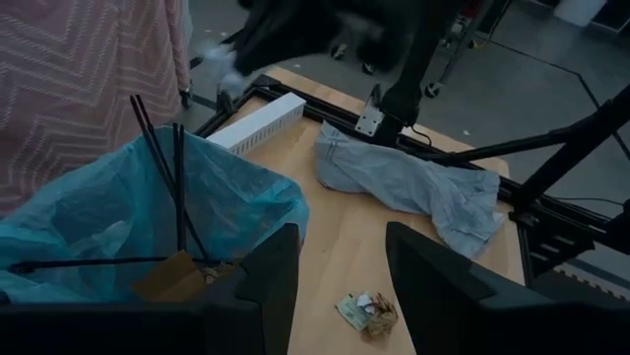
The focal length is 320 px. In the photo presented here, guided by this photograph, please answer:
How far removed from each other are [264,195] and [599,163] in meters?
3.408

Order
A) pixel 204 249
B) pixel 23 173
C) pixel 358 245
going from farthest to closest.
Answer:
pixel 23 173
pixel 358 245
pixel 204 249

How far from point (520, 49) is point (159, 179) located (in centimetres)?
483.6

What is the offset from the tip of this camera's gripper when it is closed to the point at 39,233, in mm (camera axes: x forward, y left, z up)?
(144, 233, -23)

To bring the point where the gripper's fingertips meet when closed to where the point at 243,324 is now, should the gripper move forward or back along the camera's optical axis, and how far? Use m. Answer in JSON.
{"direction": "back", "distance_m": 0.061}

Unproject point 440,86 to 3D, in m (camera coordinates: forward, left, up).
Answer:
(2.797, -1.088, 0.827)

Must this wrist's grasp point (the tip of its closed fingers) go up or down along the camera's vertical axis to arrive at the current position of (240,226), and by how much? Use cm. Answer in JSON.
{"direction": "down", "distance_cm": 3.7}

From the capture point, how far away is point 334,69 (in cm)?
263.3

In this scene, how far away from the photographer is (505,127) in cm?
263.7

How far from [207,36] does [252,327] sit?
2928 mm

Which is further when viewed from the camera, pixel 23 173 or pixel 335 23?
pixel 23 173

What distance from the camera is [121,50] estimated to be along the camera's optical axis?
3.799 ft

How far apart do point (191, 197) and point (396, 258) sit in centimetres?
34.2

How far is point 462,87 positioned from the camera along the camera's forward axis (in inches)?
116.94

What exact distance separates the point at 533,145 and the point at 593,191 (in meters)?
2.330

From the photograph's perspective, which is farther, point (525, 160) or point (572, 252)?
point (525, 160)

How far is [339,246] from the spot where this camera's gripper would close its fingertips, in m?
0.487

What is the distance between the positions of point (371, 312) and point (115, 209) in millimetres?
380

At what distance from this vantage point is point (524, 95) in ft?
10.487

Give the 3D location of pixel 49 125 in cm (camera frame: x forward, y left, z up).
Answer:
(99.7, 84.7, 17.2)

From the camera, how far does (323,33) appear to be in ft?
0.827

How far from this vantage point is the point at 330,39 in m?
0.258

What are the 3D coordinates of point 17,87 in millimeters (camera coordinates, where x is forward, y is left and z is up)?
(872, 829, 257)

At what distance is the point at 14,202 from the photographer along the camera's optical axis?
3.166 feet

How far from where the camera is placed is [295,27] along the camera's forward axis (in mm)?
247

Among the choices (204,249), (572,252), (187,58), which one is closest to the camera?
(204,249)
